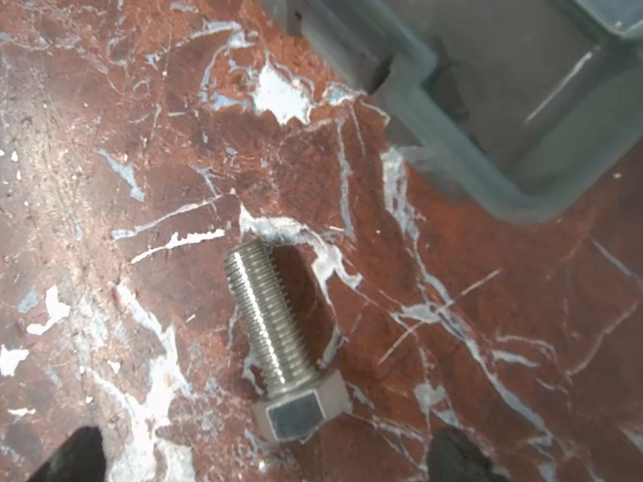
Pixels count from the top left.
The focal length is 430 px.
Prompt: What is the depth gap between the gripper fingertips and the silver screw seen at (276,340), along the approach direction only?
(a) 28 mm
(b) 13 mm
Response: (a)

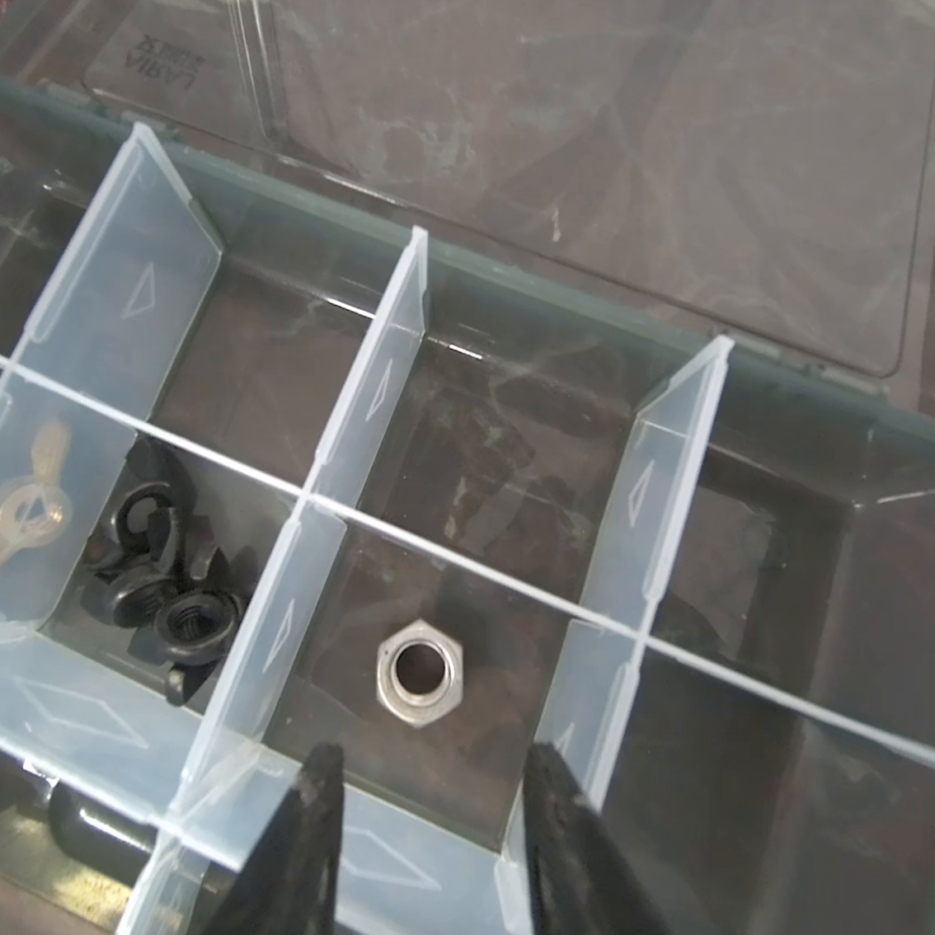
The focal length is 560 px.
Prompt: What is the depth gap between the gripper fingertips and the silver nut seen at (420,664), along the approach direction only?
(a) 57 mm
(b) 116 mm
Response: (a)

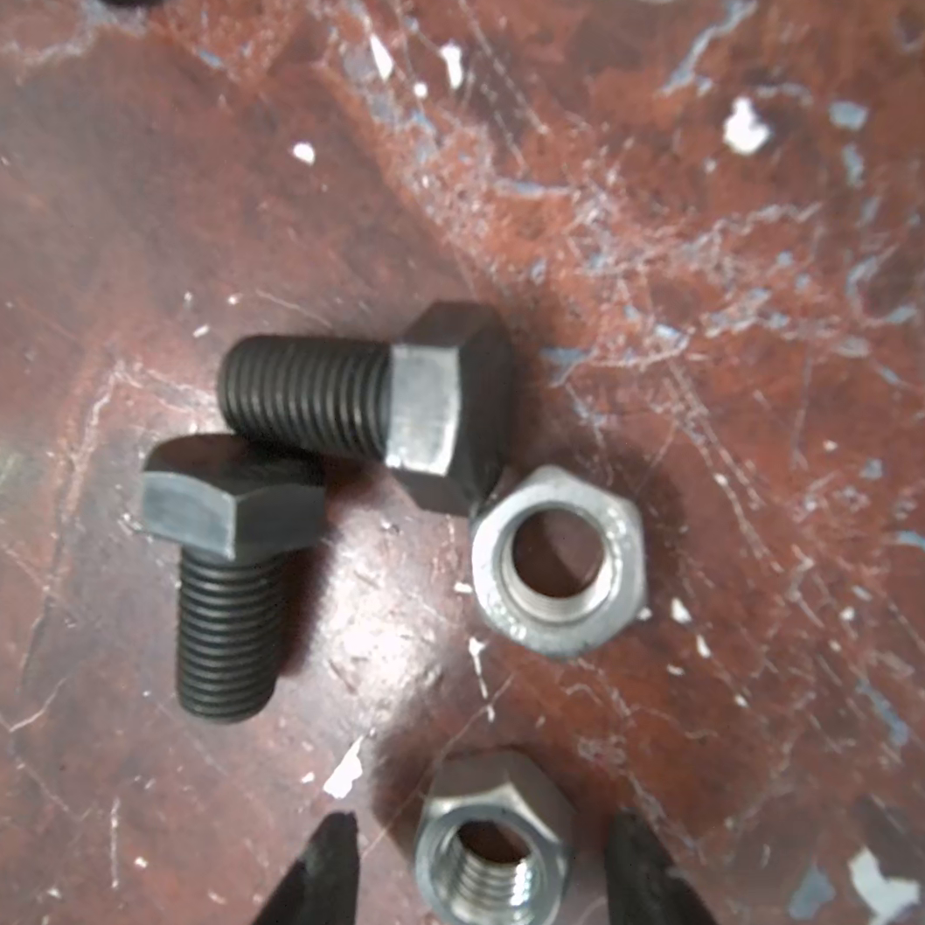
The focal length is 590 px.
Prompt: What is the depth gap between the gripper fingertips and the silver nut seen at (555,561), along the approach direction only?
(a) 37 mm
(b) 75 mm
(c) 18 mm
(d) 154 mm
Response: (c)

